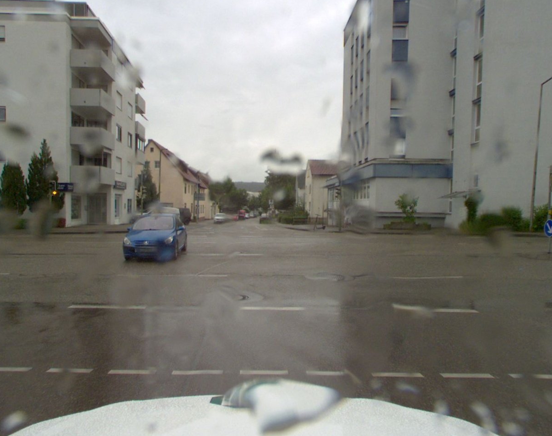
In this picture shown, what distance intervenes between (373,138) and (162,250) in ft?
77.1

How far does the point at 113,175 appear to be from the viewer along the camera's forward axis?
113 feet

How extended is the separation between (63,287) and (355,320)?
667 centimetres

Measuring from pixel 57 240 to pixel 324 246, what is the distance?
41.7 ft

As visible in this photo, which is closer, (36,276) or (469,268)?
(36,276)

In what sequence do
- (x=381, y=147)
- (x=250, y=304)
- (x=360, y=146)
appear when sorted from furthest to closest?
(x=360, y=146) → (x=381, y=147) → (x=250, y=304)

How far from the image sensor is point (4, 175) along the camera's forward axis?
27033 millimetres

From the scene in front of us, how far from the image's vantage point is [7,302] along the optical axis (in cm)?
826

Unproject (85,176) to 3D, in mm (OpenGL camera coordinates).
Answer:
(-13822, 2963, -30962)

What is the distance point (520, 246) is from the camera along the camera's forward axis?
19354 mm

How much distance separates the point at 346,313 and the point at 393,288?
2.72 meters

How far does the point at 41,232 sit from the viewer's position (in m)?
25.7

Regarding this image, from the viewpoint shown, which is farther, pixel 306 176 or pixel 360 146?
pixel 306 176

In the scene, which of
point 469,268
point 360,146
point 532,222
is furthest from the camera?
point 360,146

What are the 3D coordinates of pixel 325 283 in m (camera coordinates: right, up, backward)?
(1.09, -1.52, -10.46)

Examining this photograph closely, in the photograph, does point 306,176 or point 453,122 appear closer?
point 453,122

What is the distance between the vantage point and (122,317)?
23.5 ft

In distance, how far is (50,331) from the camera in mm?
6131

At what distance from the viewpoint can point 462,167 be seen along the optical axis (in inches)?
1234

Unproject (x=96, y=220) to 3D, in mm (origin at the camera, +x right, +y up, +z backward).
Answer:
(-14682, -190, -34818)

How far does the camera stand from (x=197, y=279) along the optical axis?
10937 mm

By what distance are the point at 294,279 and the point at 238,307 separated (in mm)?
3152

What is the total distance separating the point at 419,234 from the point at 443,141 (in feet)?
37.2
